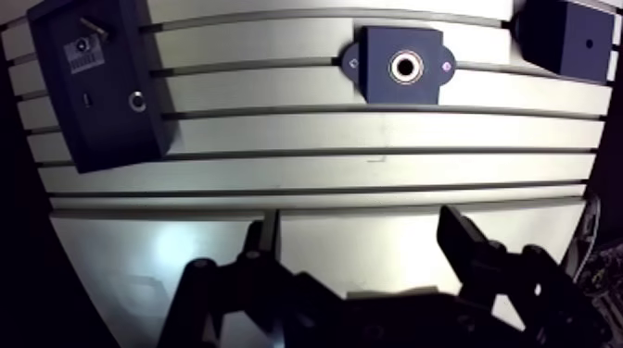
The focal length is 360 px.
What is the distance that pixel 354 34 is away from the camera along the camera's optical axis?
0.324 meters

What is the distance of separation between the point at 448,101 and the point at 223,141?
24.8 cm

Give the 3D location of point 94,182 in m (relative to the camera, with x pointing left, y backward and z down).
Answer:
(0.270, -0.416, 0.007)

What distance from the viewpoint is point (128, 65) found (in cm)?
33.5

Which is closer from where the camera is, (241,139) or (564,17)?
(564,17)

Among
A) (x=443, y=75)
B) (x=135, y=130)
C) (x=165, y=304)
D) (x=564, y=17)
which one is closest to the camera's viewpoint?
(x=564, y=17)

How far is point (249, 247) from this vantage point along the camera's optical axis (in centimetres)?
13.5

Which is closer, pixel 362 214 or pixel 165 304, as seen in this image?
pixel 362 214

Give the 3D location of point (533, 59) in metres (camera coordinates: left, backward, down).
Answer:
(-0.247, -0.299, -0.124)

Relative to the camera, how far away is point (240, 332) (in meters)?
0.553

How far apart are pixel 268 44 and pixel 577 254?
562mm

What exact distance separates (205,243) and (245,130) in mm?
162

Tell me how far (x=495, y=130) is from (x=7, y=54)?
616mm

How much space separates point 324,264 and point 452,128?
9.26 inches

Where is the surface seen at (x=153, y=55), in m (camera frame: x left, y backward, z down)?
(0.152, -0.336, -0.129)

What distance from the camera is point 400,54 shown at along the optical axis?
12.11 inches

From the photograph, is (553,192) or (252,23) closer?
(252,23)

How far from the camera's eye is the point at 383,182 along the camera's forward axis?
404 mm

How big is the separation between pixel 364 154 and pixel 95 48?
322 mm

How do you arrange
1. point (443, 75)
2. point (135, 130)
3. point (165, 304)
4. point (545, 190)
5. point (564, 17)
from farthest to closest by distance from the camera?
1. point (165, 304)
2. point (545, 190)
3. point (135, 130)
4. point (443, 75)
5. point (564, 17)

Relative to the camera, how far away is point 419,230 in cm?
42.6

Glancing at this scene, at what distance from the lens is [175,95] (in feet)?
1.177

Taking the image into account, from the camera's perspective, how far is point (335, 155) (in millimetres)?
390
